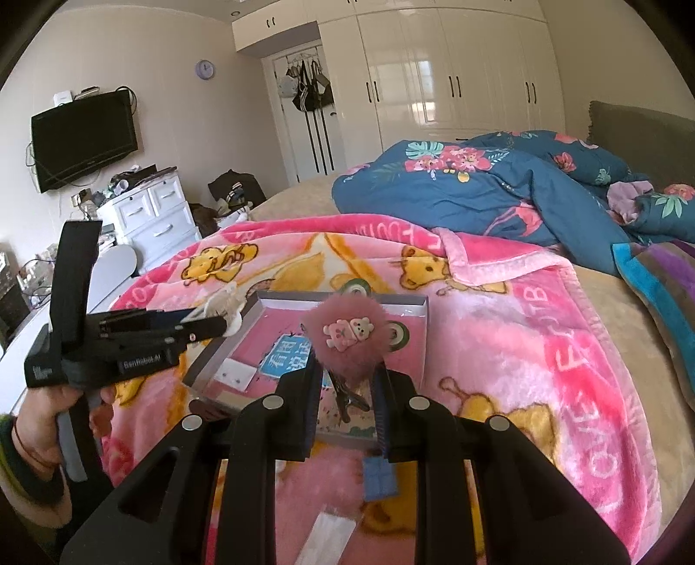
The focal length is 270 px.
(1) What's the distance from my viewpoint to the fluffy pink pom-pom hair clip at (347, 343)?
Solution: 96 millimeters
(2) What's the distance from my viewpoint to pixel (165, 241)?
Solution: 1331 millimeters
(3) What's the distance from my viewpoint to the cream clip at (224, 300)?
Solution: 231 millimeters
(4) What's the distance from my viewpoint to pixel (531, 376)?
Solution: 257 millimeters
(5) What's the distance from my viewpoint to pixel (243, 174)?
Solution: 2181 millimeters
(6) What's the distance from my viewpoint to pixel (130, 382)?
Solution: 320 millimeters
